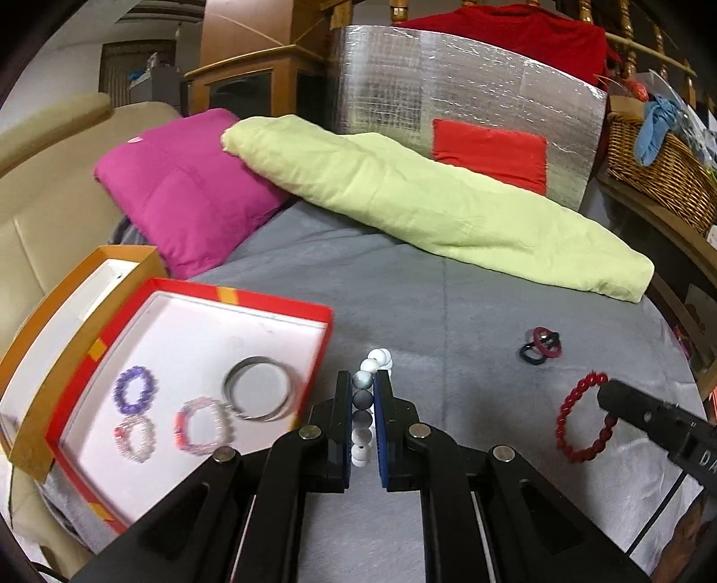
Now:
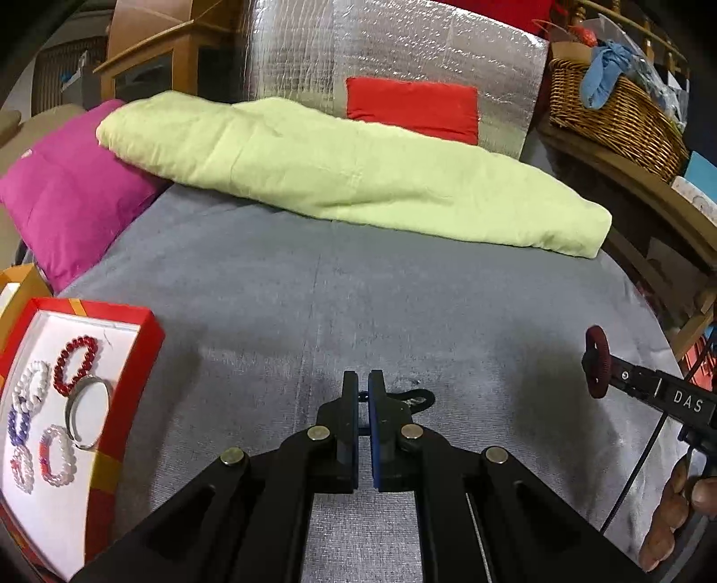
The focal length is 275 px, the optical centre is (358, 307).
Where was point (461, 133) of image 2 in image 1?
[533, 182]
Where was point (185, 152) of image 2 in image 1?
[326, 178]
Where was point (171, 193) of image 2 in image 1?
[298, 210]
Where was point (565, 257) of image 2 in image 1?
[615, 301]
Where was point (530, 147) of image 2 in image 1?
[590, 195]
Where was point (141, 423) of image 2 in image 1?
[318, 398]
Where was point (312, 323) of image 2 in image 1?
[448, 335]
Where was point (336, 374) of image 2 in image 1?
[469, 370]
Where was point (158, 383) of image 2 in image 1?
[331, 367]
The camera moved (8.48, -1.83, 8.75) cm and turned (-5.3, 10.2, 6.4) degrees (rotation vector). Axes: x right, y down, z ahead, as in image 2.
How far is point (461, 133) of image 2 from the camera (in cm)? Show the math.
In image 1: (533, 182)
Lens distortion: too large to triangulate
Depth ≈ 65.0 cm
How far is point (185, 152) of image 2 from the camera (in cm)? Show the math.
In image 1: (326, 178)
Lens distortion: too large to triangulate
Depth ≈ 26.3 cm
